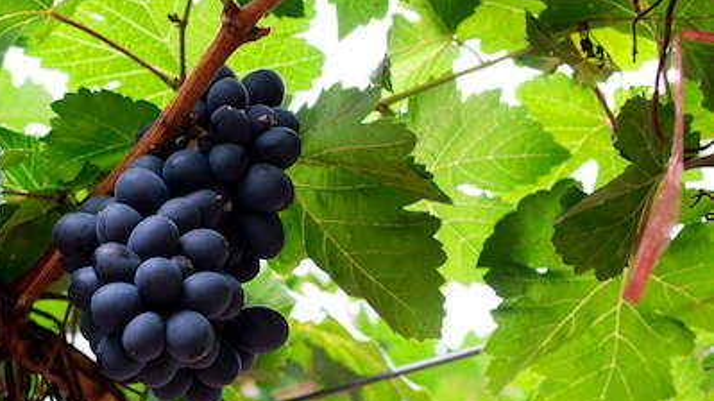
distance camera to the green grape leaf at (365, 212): 82 centimetres
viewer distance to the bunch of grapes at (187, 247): 71 centimetres
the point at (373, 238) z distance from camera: 83 centimetres
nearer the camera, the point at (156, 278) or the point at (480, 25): The point at (156, 278)
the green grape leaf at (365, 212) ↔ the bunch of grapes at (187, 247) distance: 14 centimetres
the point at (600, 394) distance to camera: 95 centimetres
